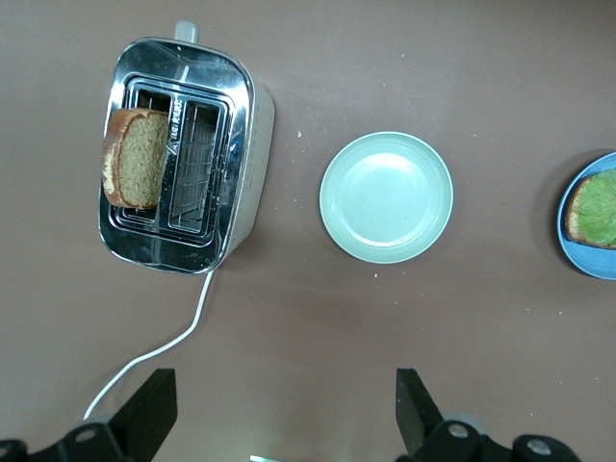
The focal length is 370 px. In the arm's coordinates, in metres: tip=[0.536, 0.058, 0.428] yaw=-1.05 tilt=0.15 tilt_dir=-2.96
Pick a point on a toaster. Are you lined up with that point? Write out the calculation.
Toaster: at (183, 153)
Where the gripper would land: (318, 211)
Gap right in the image ≈ -0.141 m
Gap up in the image ≈ 0.094 m
Image right, in the arm's axes = (cos(yaw), sin(yaw)) = (cos(-1.05), sin(-1.05)) = (0.498, -0.867)
Image up, in the arm's axes = (-sin(yaw), cos(yaw)) = (0.867, 0.498)
Move = gap right × image right + gap up × image up = -0.141 × (0.498, -0.867) + 0.094 × (0.867, 0.498) = (0.011, 0.169) m
Target = tip + move = (0.536, 0.058) + (0.011, 0.169) = (0.547, 0.227) m
Length of the move = √(0.011² + 0.169²) = 0.169 m
Lined up (within 0.02 m)? 0.169 ≥ 0.02, so no
